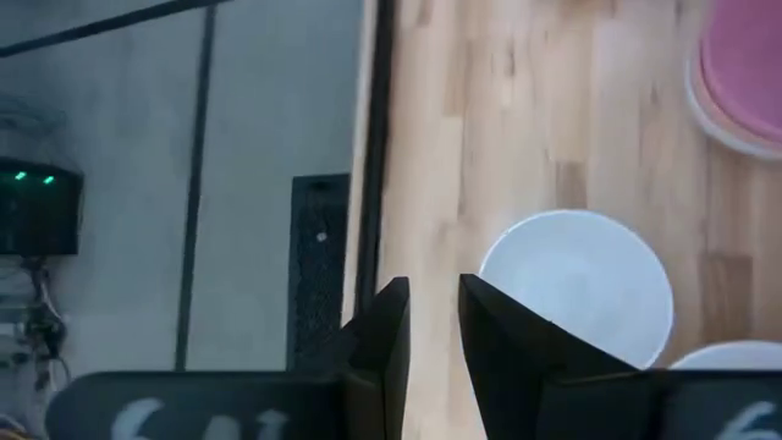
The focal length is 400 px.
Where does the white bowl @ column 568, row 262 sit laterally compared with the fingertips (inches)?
Right by 6.1 in.
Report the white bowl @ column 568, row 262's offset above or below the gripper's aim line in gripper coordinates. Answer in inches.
Down by 4.3 in.
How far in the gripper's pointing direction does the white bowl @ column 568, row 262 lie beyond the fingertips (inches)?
9.7 in.
